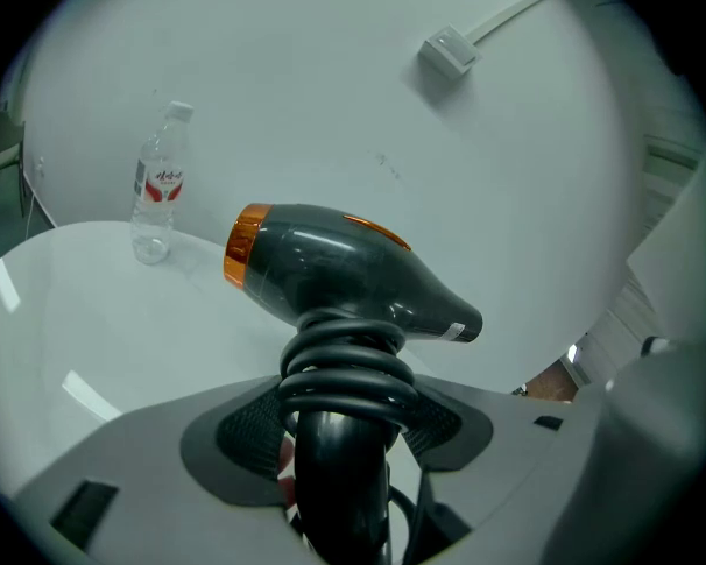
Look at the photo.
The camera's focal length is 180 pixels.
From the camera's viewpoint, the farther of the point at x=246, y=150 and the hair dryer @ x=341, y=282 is the point at x=246, y=150.
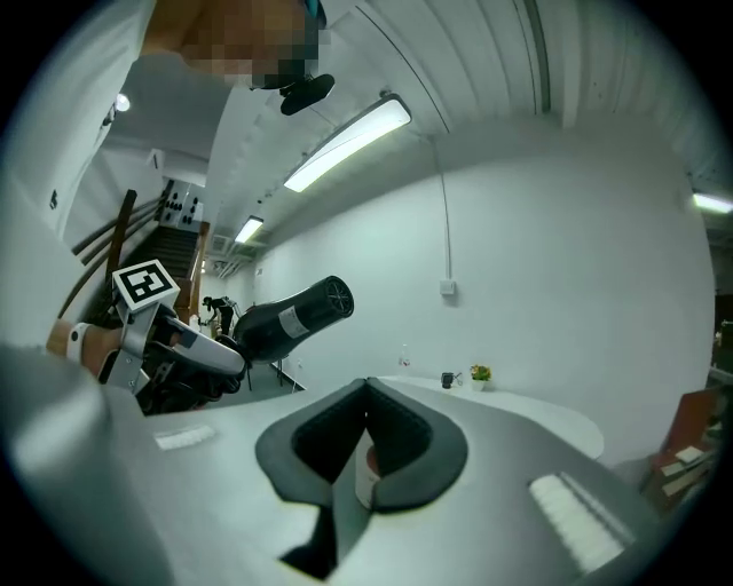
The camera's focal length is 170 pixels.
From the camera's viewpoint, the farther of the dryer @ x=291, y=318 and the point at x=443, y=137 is the point at x=443, y=137.
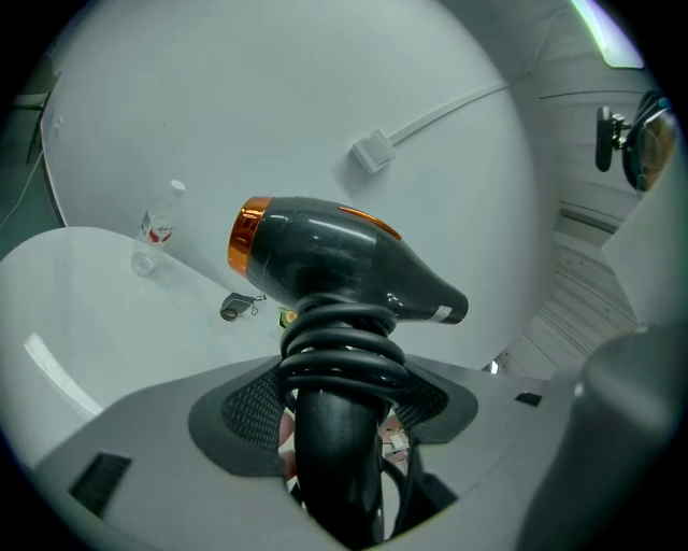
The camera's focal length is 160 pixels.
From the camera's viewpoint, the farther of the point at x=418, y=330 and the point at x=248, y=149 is the point at x=418, y=330.
